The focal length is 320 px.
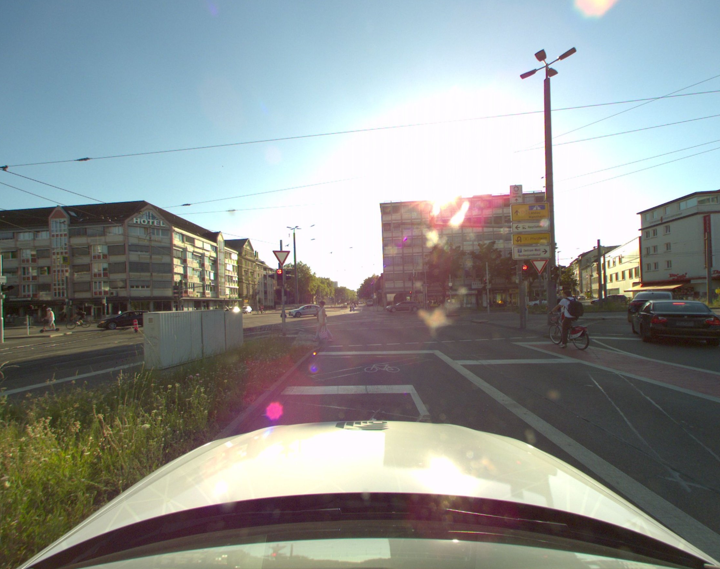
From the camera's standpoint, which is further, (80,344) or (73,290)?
(73,290)

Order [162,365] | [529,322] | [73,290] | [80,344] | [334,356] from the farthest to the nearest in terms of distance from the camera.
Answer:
1. [73,290]
2. [529,322]
3. [80,344]
4. [334,356]
5. [162,365]

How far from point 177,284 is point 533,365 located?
6580cm

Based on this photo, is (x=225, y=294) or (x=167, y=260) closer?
(x=167, y=260)

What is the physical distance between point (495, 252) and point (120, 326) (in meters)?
50.2

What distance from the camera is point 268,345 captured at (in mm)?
8094

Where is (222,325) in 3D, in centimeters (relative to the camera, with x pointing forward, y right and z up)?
(776, -341, -103)

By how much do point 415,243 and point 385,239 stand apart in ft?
18.2

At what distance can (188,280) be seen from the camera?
201 ft

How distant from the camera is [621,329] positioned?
546 inches

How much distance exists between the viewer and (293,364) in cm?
708

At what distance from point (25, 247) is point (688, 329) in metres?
80.8

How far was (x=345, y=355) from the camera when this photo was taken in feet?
28.7

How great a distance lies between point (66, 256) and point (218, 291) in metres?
26.9

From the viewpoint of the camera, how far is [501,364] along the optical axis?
7288mm

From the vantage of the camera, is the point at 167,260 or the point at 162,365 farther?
the point at 167,260

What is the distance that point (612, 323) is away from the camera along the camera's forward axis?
674 inches

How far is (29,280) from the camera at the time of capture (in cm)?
5375

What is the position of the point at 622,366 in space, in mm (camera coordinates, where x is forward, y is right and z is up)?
(6809, 5711, -1773)

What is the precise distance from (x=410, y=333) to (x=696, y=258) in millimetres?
57940

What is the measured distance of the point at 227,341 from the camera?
7.93 metres

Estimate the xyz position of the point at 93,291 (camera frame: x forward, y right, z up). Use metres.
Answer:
(52.43, -44.53, -1.26)

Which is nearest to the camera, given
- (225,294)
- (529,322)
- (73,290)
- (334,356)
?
(334,356)
